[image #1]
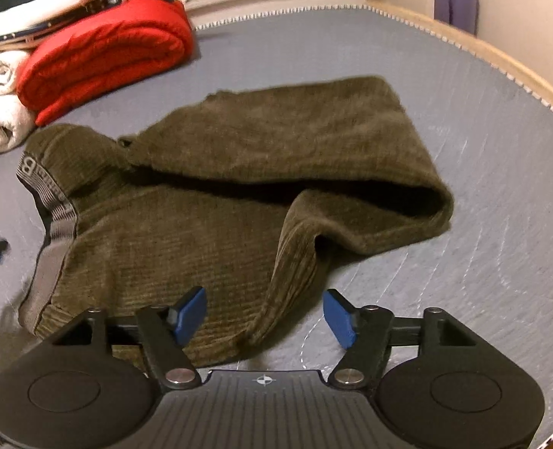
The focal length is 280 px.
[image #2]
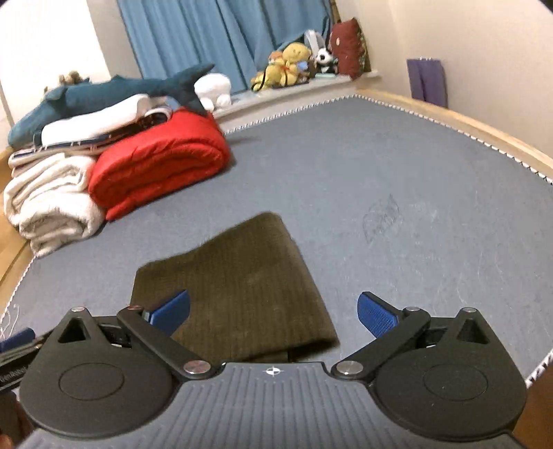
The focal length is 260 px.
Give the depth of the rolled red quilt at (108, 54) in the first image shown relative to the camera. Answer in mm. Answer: 614 mm
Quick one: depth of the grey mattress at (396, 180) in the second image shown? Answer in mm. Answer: 625 mm
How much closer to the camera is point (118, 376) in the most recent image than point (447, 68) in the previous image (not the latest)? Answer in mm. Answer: 501 mm
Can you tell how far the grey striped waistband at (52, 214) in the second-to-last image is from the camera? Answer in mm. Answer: 346 mm
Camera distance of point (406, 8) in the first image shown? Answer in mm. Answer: 1077 mm
